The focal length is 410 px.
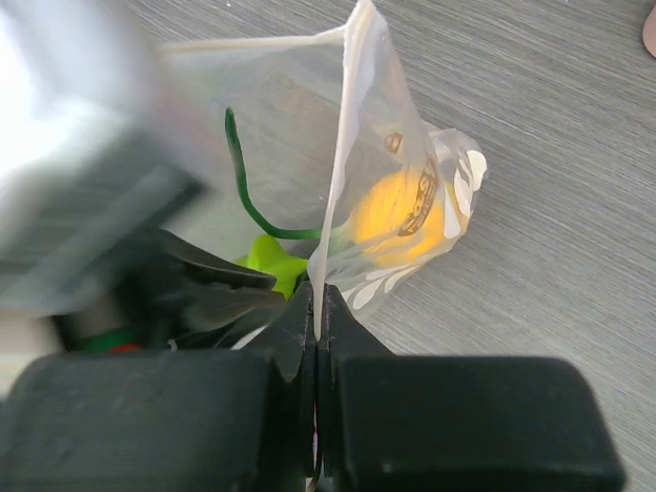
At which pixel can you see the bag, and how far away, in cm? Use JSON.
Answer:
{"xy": [294, 107], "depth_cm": 37.9}

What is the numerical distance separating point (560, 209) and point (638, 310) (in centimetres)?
9.4

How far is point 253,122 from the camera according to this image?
15.30 inches

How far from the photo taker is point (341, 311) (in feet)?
0.364

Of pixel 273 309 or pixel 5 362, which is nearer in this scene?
pixel 5 362

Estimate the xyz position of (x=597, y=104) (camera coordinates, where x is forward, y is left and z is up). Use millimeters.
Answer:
(314, -208, 109)

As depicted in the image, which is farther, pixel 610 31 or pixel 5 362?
pixel 610 31

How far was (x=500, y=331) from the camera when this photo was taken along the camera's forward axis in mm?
334

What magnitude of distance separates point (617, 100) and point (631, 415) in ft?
0.787

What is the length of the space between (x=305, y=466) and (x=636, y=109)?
36.1cm

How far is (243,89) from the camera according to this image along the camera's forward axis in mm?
392

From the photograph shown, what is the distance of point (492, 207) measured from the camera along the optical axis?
13.20 inches

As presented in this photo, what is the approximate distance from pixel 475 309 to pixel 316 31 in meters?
0.285

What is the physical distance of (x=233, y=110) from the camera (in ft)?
1.298

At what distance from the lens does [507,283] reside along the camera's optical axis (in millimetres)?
332

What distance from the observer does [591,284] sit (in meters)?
0.316

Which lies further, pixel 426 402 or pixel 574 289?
pixel 574 289

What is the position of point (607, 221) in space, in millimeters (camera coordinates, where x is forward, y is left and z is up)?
(313, -214, 19)
